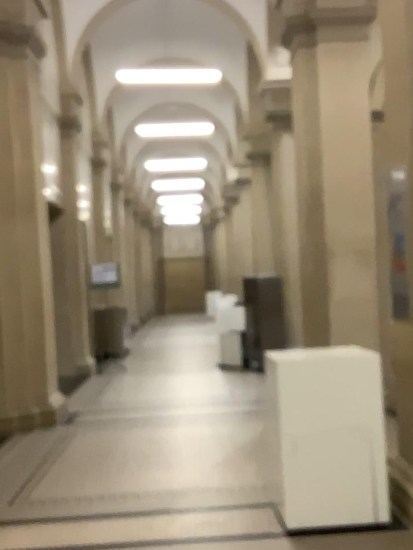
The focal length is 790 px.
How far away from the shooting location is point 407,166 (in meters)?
4.56

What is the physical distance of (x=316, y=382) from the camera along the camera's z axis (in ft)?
14.7

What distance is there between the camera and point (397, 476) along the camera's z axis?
4665 mm

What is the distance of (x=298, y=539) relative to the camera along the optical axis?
432 centimetres

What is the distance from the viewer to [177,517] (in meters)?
4.78
